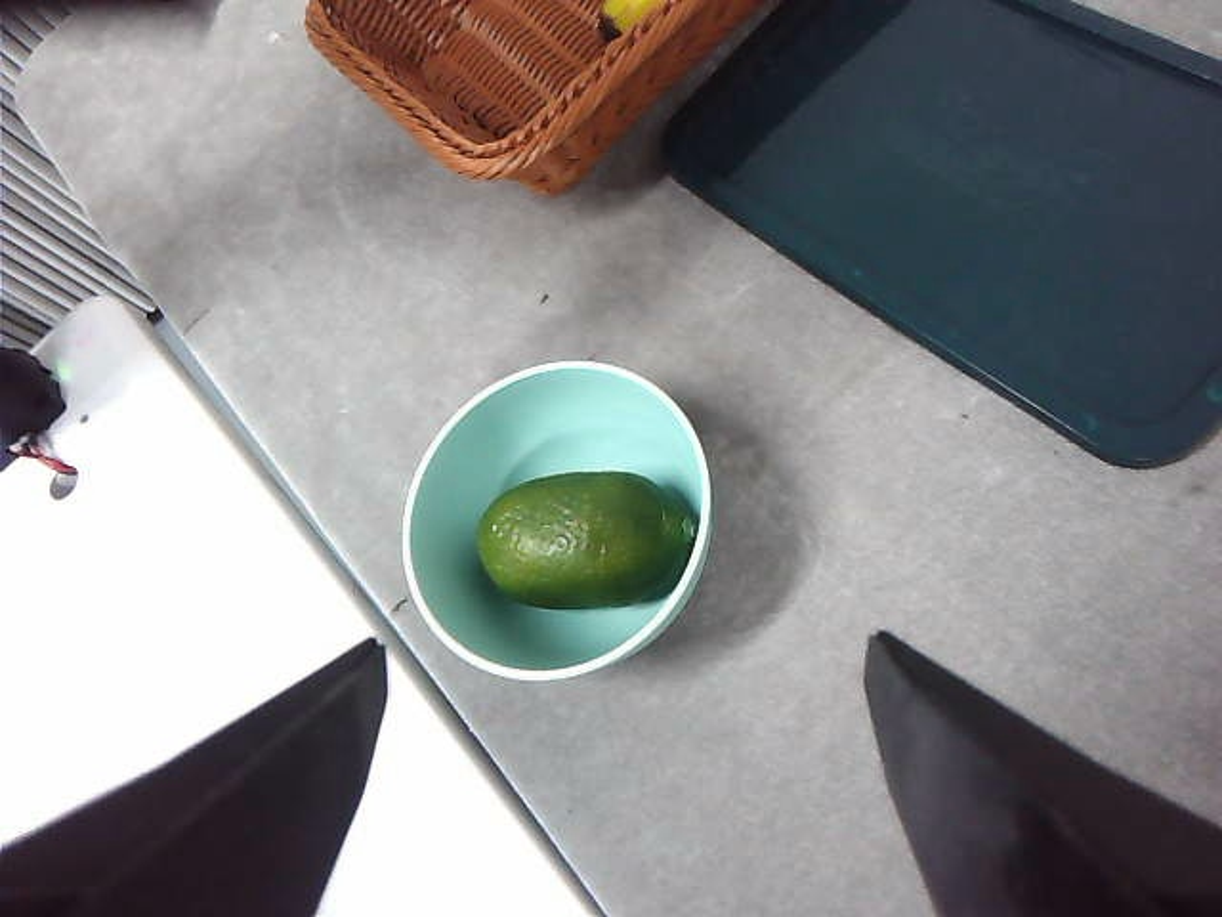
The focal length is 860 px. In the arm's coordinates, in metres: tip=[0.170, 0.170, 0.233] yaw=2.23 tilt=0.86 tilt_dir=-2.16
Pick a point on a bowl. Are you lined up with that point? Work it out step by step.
Bowl: at (451, 589)
Going straight down, the gripper lands at: (824, 779)
Error right in the image: about -0.128 m
Error up in the image: about 0.065 m
Image right, in the arm's axes = (cos(yaw), sin(yaw)) = (cos(2.23), sin(2.23)) = (-0.612, 0.790)
Image up, in the arm's axes = (-sin(yaw), cos(yaw)) = (-0.790, -0.612)
Move = error right * image right + error up * image up = -0.128 * (-0.612, 0.790) + 0.065 * (-0.790, -0.612) = (0.027, -0.141) m
Goal = tip + move = (0.170, 0.170) + (0.027, -0.141) = (0.197, 0.029) m
Distance to move = sqrt(0.027^2 + (-0.141)^2) = 0.144 m
Lined up (within 0.02 m)? 0.144 >= 0.02, so no
